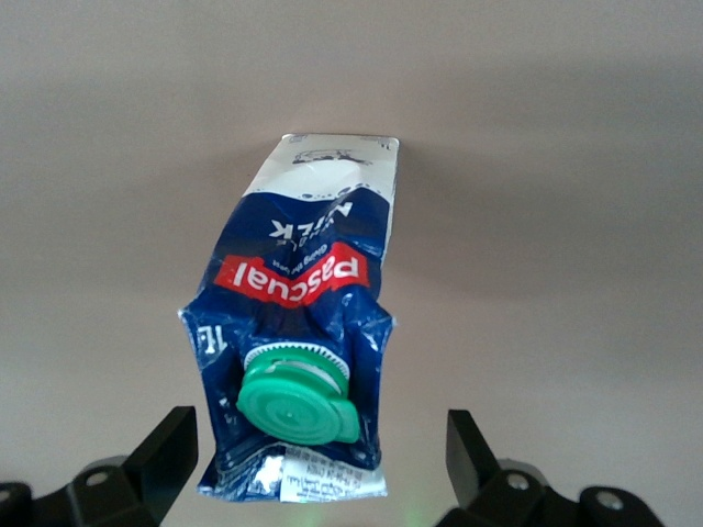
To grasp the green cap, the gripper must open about 0.03 m.
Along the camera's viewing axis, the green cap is 0.11 m out.
